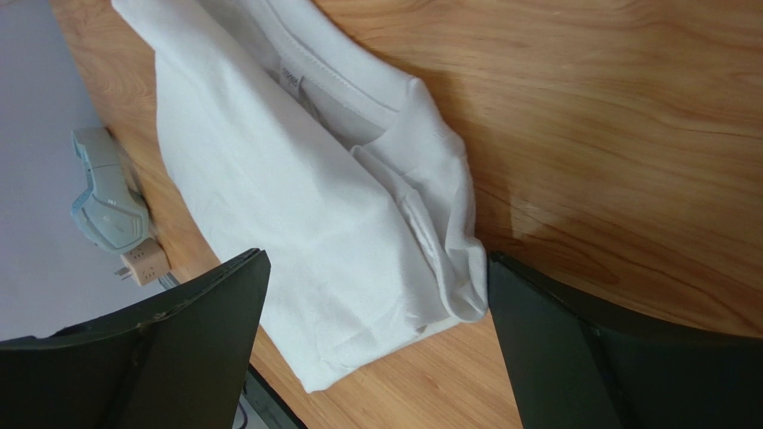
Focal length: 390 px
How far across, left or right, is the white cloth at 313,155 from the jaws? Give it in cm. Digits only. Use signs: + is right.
-3
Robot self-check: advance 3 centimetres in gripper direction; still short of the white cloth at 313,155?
yes
